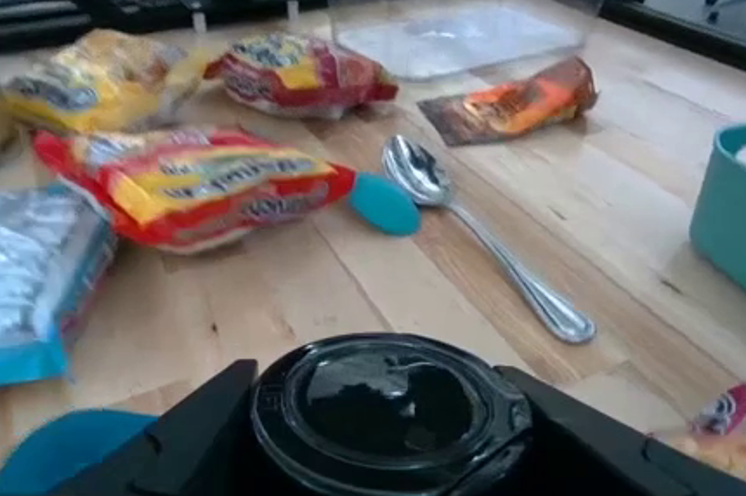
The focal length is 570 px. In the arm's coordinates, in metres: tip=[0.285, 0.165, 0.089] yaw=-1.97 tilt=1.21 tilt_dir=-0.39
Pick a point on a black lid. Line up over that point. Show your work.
Black lid: pixel (387, 410)
Where the gripper would land: (379, 387)
Offset right in the image ≈ 0.000 m
Offset up in the image ≈ -0.016 m
Image right, in the arm's axes = (cos(yaw), sin(yaw)) = (cos(-1.97), sin(-1.97)) = (-0.389, -0.921)
Image up, in the arm's axes = (-sin(yaw), cos(yaw)) = (0.921, -0.389)
Move = offset right × image right + offset up × image up = 0.000 × (-0.389, -0.921) + (-0.016) × (0.921, -0.389) = (-0.015, 0.006) m
New position = tip + move = (0.285, 0.165) + (-0.015, 0.006) = (0.270, 0.171) m
Length of the move = √((-0.015)² + 0.006²) = 0.016 m
Lined up already (within 0.02 m)? 0.016 < 0.02, so yes
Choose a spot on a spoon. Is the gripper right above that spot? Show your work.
Spoon: pixel (481, 238)
Where the gripper would land: (379, 387)
Offset right in the image ≈ 0.075 m
Offset up in the image ≈ 0.192 m
Image right, in the arm's axes = (cos(yaw), sin(yaw)) = (cos(-1.97), sin(-1.97)) = (-0.389, -0.921)
Image up, in the arm's axes = (-sin(yaw), cos(yaw)) = (0.921, -0.389)
Move = offset right × image right + offset up × image up = 0.075 × (-0.389, -0.921) + 0.192 × (0.921, -0.389) = (0.148, -0.144) m
New position = tip + move = (0.285, 0.165) + (0.148, -0.144) = (0.433, 0.021) m
Length of the move = √(0.148² + (-0.144)²) = 0.206 m
Lined up (within 0.02 m)? 0.206 ≥ 0.02, so no
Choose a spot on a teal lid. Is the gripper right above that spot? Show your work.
Teal lid: pixel (387, 203)
Where the gripper would land: (379, 387)
Offset right in the image ≈ 0.023 m
Offset up in the image ≈ 0.215 m
Image right, in the arm's axes = (cos(yaw), sin(yaw)) = (cos(-1.97), sin(-1.97)) = (-0.389, -0.921)
Image up, in the arm's axes = (-sin(yaw), cos(yaw)) = (0.921, -0.389)
Move = offset right × image right + offset up × image up = 0.023 × (-0.389, -0.921) + 0.215 × (0.921, -0.389) = (0.189, -0.105) m
New position = tip + move = (0.285, 0.165) + (0.189, -0.105) = (0.474, 0.060) m
Length of the move = √(0.189² + (-0.105)²) = 0.216 m
Lined up (within 0.02 m)? 0.216 ≥ 0.02, so no
